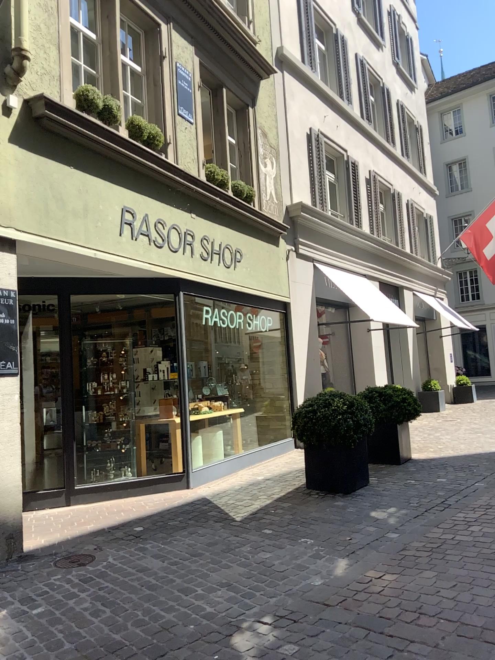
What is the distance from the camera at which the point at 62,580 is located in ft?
11.6

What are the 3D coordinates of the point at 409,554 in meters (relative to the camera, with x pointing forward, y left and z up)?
(3.65, -1.07, -1.50)

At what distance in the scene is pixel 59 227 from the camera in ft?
15.2

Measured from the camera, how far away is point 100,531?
4.54m

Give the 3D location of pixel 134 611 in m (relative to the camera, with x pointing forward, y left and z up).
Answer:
(3.09, 0.64, -1.59)

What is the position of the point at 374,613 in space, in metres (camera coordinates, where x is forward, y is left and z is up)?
(2.84, -0.65, -1.48)

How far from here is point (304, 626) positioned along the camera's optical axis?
279 cm

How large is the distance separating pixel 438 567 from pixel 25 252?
12.8ft

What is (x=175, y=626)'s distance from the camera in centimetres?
291

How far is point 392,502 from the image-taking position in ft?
16.3

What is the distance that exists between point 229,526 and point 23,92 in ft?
13.2

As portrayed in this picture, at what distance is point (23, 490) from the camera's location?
450 centimetres

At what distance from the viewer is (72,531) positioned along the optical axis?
4.50 meters

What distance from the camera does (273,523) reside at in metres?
4.59
